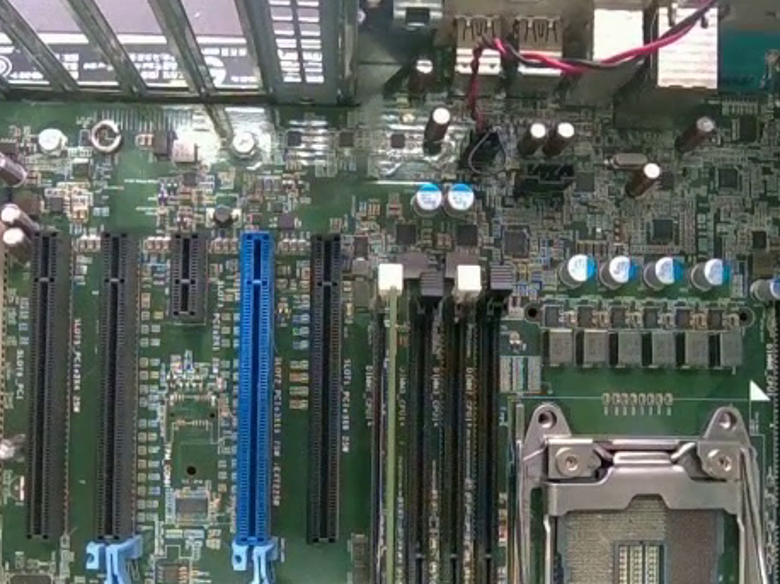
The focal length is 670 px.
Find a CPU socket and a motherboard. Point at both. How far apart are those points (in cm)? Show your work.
CPU socket: at (646, 557), depth ≈ 20.3 cm
Motherboard: at (300, 366), depth ≈ 20.5 cm
Offset in the image plane ≈ 12.0 cm
Depth offset = 20.5 − 20.3 = 0.2 cm
Distance = √(offset in the image plane² + depth offset²) = √(12.0² + 0.2²) = 12.0 cm
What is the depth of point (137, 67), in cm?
18.8
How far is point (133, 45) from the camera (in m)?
0.177
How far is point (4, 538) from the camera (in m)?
0.201
